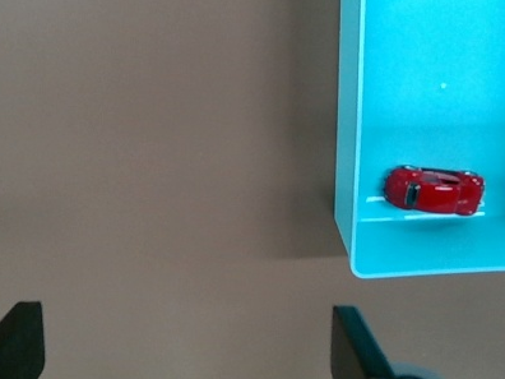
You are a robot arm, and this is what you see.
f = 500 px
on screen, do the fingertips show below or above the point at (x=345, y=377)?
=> above
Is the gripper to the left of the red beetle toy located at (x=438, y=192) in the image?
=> yes
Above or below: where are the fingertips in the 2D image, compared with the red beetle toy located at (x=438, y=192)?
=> below
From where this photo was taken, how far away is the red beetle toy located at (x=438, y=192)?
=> 488 millimeters
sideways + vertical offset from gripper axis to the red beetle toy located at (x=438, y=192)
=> right: 226 millimeters, then down: 32 millimeters
